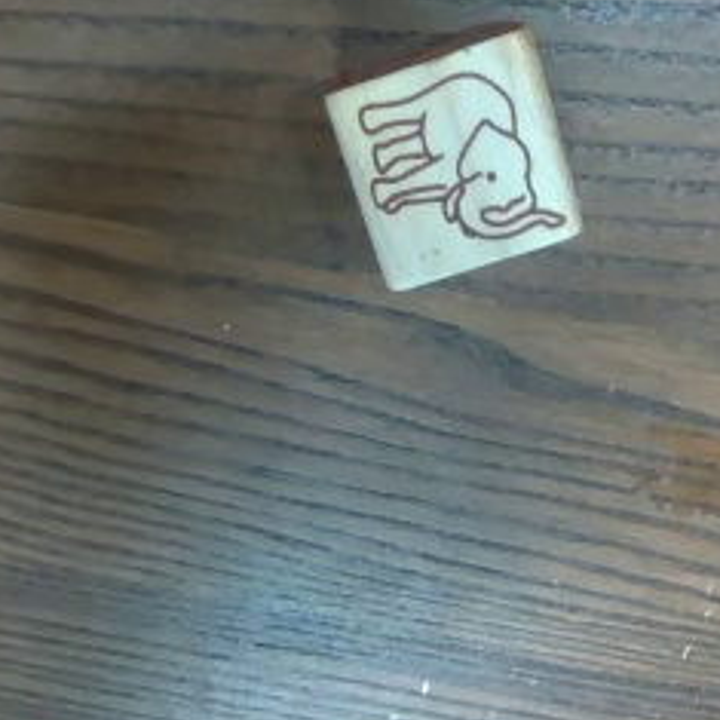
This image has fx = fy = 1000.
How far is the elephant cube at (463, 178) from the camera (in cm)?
14.0
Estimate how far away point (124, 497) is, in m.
0.193
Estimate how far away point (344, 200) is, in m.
0.172
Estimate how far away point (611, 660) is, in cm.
20.3
